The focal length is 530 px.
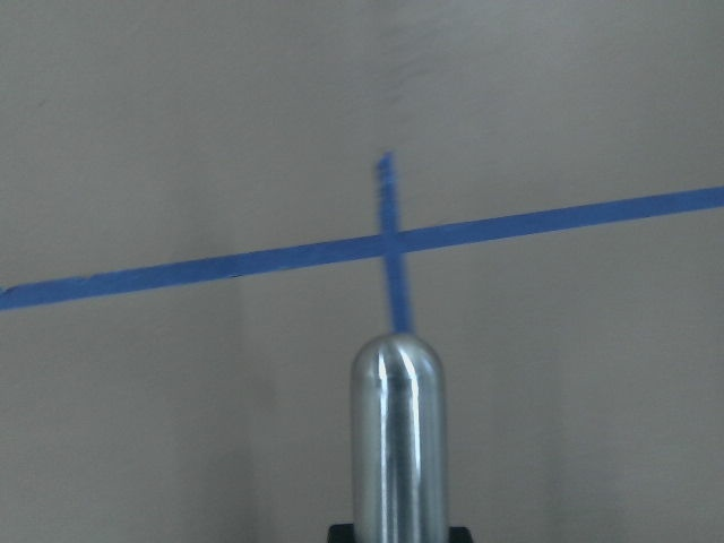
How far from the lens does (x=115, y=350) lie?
22.7cm

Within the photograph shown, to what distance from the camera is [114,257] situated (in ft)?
0.751

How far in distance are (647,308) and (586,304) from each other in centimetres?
3.0

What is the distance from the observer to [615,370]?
24.6 cm

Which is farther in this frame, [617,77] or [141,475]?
[617,77]

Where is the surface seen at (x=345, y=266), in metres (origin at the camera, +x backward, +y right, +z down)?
(-0.237, -0.008, -0.004)

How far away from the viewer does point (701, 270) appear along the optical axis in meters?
0.250

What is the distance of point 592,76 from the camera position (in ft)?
0.819

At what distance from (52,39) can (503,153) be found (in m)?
0.208

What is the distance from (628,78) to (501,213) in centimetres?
9.1

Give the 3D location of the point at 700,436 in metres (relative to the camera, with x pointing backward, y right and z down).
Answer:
(-0.247, 0.160, 0.076)

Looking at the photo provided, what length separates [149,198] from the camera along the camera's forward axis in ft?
0.758

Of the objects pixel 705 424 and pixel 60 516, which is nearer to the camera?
pixel 60 516

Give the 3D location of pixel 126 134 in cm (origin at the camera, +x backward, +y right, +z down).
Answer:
(-23.1, -10.4, -6.2)

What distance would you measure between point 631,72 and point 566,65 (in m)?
0.033

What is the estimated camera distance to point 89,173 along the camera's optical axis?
22.9 centimetres

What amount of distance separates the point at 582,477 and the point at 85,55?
0.293 metres

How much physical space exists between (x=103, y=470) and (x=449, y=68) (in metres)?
0.235

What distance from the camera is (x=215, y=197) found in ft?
0.766

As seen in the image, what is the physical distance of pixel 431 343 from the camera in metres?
0.239
